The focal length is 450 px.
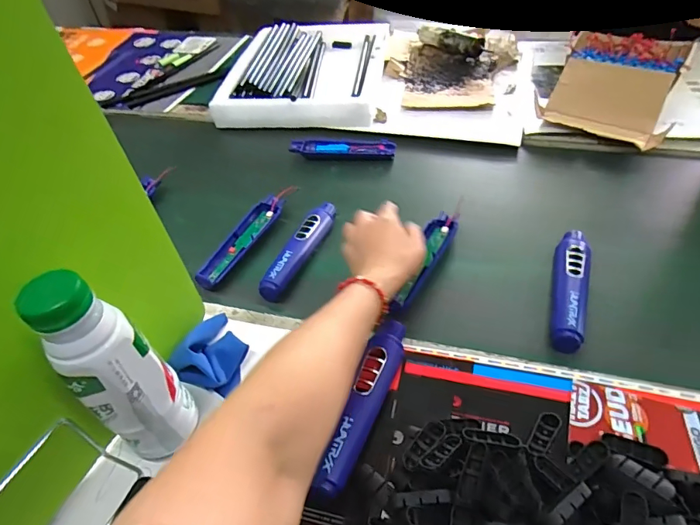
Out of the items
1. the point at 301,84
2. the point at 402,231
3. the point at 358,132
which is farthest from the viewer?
the point at 301,84

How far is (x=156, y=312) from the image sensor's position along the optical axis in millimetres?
436

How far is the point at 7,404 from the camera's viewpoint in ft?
1.133

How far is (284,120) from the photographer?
76.7cm

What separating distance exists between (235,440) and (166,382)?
13.7 centimetres

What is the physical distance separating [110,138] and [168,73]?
2.565ft

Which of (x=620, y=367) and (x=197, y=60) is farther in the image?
(x=197, y=60)

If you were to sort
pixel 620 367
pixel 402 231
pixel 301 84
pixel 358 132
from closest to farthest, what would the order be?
1. pixel 402 231
2. pixel 620 367
3. pixel 358 132
4. pixel 301 84

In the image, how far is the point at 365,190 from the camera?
0.678 m

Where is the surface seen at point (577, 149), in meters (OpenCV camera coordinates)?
(0.356, -0.176, 0.704)

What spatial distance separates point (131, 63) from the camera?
3.471 ft

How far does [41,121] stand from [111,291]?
0.154 m

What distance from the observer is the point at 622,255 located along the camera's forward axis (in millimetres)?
681

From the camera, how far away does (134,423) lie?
14.01 inches

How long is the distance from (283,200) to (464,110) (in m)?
0.379

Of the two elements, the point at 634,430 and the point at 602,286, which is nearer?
the point at 634,430

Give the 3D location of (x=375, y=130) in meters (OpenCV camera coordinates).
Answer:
(0.044, -0.229, 0.779)

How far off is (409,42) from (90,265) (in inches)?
34.14

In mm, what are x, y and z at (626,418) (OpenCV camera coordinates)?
(238, 134, 387)

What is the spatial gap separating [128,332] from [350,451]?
0.656 feet

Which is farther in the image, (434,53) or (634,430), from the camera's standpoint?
(434,53)

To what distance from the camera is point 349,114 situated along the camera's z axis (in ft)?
2.501

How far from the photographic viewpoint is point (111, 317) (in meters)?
0.313
